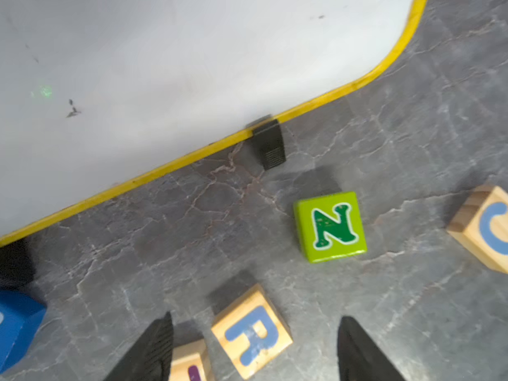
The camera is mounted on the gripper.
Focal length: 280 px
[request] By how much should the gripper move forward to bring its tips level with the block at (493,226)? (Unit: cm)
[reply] About 5.0 centimetres.
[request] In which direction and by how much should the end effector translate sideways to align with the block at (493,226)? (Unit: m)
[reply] About 0.122 metres to the right, I think.
